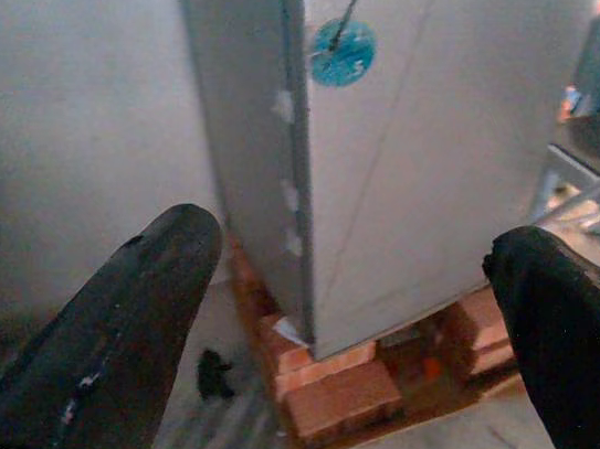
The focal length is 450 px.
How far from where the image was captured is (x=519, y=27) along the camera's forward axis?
1.788 feet

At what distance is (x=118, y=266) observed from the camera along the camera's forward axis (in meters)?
0.073

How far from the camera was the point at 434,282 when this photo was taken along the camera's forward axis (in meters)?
0.776

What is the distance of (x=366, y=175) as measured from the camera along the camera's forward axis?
558 mm

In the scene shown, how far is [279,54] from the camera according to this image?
1.546 ft

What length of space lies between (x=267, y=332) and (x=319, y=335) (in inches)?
6.35

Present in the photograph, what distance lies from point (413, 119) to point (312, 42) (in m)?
0.176

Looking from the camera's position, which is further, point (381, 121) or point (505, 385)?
point (505, 385)

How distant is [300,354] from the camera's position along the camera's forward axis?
82.1 cm

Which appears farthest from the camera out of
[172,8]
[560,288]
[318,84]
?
[172,8]

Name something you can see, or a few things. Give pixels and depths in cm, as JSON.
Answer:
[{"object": "blue round tag", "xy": [343, 51], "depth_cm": 45.0}]

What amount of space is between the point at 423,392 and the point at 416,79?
2.147ft

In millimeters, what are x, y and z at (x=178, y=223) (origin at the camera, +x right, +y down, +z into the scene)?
(-24, 0, 91)

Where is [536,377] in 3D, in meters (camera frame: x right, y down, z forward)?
(0.044, 0.028, 0.081)

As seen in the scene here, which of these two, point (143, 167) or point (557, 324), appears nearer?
point (557, 324)

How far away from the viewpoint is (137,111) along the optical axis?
91.7cm

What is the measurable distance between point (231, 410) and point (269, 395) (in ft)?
0.269

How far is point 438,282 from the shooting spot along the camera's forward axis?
2.559ft
